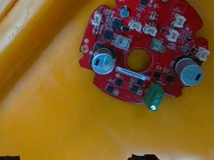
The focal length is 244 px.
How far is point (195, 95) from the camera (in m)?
0.20
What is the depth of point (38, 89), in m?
0.20
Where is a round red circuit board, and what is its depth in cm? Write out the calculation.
Position in the image: (145, 47)
Edges: (86, 27), (201, 64)
Size in the image = sqrt((201 - 86)^2 + (64 - 27)^2) = 121 px
Physical size: about 9.1 cm
Depth = focal length * physical size / size in the image = 244 * 9.1 / 121 = 18.4 cm
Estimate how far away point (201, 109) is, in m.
0.20
